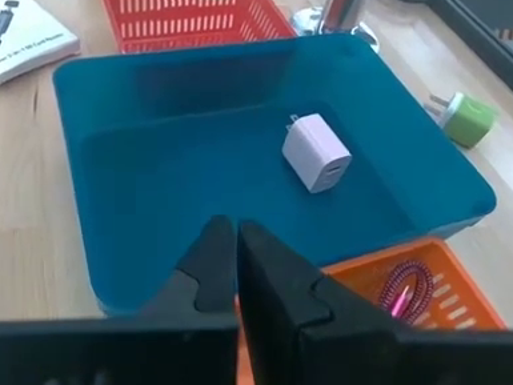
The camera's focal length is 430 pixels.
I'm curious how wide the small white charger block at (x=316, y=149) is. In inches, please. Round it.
Around 2 in, I'd say.

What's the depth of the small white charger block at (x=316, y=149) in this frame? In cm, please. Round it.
31 cm.

